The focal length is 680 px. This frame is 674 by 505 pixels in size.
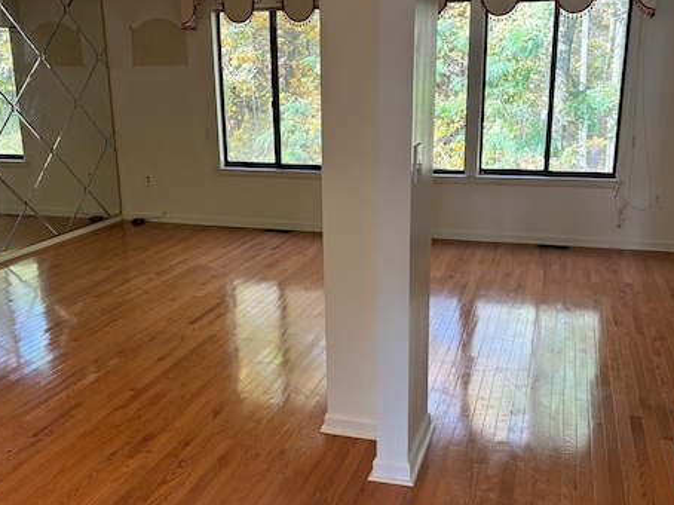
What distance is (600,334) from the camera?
13.0 feet

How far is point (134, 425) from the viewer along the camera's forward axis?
2942 millimetres

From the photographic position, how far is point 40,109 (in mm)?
6022

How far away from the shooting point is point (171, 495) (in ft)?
8.02

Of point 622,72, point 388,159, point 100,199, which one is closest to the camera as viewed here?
point 388,159

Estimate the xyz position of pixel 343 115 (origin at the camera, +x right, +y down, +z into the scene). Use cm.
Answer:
(3, -52, 259)

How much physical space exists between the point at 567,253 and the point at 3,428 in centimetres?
451

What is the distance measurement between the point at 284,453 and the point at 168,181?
4741 millimetres

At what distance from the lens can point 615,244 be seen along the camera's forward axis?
591cm

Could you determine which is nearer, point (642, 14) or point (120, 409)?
point (120, 409)

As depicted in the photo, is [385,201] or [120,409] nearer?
[385,201]

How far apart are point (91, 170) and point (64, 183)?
381mm

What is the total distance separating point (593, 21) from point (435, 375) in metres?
3.70

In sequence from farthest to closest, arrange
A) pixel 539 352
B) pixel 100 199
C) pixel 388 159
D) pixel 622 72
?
pixel 100 199, pixel 622 72, pixel 539 352, pixel 388 159

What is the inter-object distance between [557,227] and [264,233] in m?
2.69

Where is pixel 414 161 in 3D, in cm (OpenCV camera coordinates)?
(26, -31, 230)

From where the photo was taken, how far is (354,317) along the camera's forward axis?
2777mm

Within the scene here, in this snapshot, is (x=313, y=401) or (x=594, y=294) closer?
(x=313, y=401)

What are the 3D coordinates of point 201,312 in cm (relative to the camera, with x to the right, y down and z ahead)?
(-88, 39, 438)

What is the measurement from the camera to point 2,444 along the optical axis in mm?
2789

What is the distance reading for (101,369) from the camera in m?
3.52

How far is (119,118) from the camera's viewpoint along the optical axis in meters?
6.90

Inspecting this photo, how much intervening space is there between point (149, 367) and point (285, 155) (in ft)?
11.4
